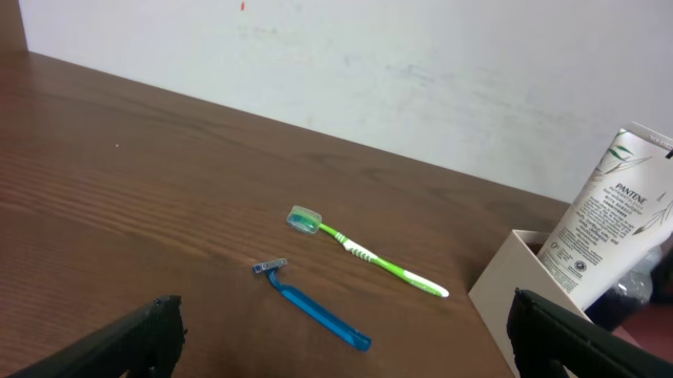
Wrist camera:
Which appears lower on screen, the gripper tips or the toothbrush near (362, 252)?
In the photo, the gripper tips appear lower than the toothbrush near (362, 252).
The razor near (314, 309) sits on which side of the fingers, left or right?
Left!
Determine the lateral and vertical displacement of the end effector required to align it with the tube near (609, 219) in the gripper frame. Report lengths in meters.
The gripper should go 0.196 meters right and 0.055 meters down.
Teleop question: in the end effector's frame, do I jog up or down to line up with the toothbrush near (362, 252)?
Go down.
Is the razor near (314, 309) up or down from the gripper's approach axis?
Go down.
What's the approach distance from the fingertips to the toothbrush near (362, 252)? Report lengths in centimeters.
About 22.7 centimeters along the axis.
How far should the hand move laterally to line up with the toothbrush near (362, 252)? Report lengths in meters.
Close to 0.025 meters right.
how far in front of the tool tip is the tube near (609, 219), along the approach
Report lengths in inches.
Looks like 5.5 inches.
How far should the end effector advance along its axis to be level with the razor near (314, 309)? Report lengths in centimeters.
14.4 centimeters in the pointing direction.
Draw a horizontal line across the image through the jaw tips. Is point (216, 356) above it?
No.
